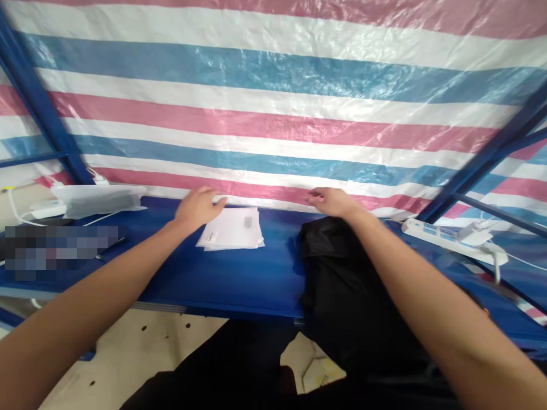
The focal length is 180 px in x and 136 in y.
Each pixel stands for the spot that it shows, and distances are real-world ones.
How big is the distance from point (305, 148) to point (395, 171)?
26.2cm

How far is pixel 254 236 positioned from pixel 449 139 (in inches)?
22.54

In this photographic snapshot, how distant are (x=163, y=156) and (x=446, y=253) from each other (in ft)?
3.07

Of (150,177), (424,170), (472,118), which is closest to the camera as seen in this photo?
(472,118)

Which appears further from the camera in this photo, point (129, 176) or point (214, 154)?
point (129, 176)

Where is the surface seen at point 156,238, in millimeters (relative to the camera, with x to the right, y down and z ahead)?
(-213, 81, 317)

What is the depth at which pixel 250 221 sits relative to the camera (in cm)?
51.2

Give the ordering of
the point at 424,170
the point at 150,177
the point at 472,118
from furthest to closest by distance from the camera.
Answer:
the point at 150,177, the point at 424,170, the point at 472,118

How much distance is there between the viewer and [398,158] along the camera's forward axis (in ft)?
1.62

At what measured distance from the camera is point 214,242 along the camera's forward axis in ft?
1.36

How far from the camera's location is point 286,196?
62.3cm

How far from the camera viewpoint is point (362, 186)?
0.56m

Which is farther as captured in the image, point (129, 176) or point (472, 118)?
point (129, 176)

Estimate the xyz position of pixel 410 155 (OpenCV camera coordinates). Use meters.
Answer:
(0.352, -0.170, 0.485)

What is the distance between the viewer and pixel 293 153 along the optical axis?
51.2cm

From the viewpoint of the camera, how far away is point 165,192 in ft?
2.02

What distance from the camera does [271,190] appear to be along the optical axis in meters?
0.61

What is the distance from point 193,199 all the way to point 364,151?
0.48 metres

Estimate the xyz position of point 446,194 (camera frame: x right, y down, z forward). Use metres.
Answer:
(0.521, -0.042, 0.576)

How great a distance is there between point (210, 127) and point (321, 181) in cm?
37.9

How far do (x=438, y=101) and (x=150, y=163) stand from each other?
2.648ft

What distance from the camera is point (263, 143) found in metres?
0.49
